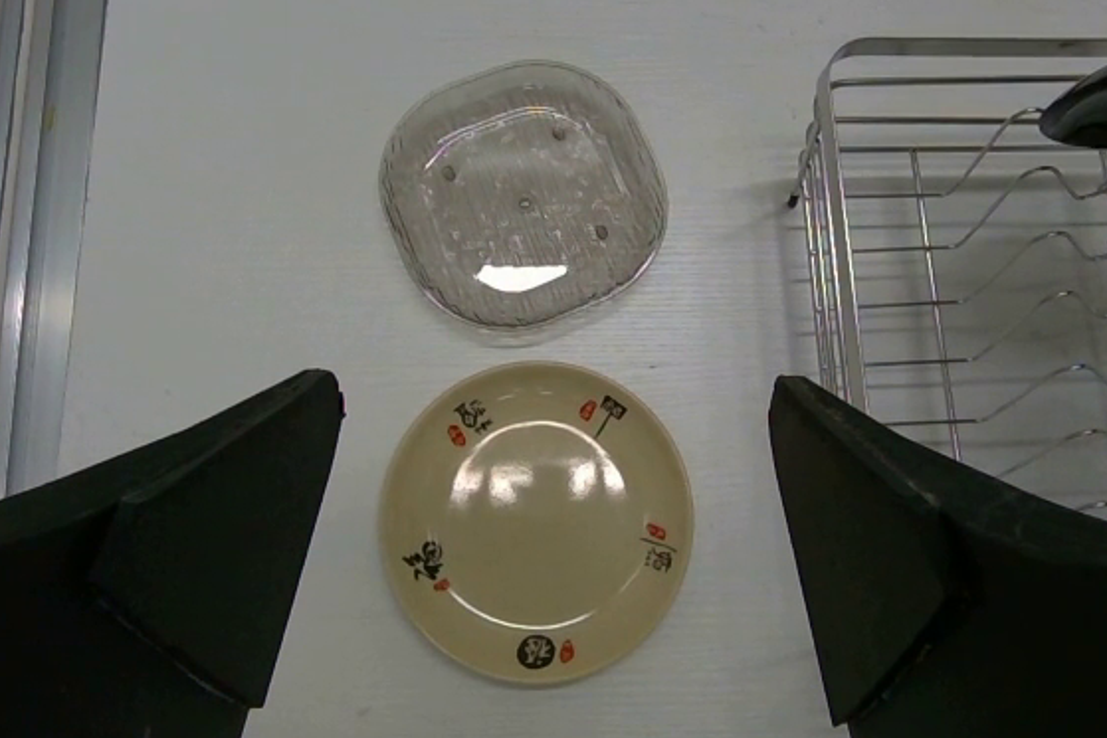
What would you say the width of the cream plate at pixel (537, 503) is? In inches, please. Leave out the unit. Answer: 6.0
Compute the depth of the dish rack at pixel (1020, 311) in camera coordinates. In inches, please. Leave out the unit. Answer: 16.8
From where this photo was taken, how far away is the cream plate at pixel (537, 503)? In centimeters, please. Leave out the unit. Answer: 38.8
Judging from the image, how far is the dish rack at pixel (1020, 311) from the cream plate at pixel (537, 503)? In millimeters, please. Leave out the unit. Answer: 285
